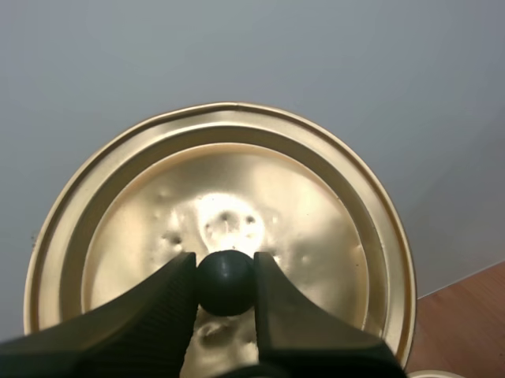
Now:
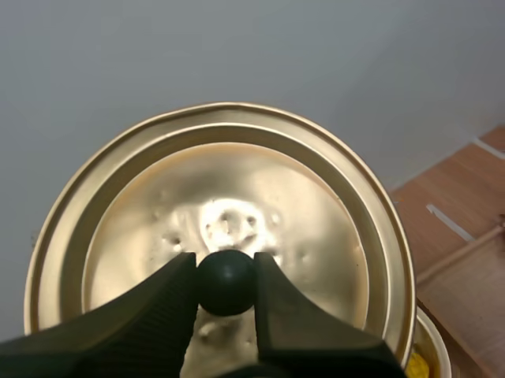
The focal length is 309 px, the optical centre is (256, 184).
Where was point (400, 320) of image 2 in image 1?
moved
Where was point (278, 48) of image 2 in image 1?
[355, 123]
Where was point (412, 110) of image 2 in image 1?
[487, 172]
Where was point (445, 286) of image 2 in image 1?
out of view
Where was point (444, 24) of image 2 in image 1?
out of view
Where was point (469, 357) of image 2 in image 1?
out of view
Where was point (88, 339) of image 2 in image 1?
on the gripper
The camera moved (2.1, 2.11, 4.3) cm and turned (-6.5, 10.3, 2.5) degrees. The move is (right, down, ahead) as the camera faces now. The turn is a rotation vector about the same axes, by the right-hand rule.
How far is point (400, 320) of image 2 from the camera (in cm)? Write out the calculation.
Same point in image 1: it moved, so can't triangulate
Depth by eye: about 13.1 cm
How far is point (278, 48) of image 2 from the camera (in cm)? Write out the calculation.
Same point in image 1: (355, 123)
Lens distortion: small
With the camera's turn undone = (355, 123) rotated by (6.5, -10.3, -2.5) degrees = (295, 86)
Parallax in y = 86 - 48 = 38 px
Pixels from centre = 86 - 184 = -98 px
Depth = (focal length * move down - pixels from centre * move ahead) / parallax = (309 * 2.11 - (-98) * 4.3) / 38 = (651.99 - (-421.4)) / 38 = 1073.39 / 38 = 28.2 cm
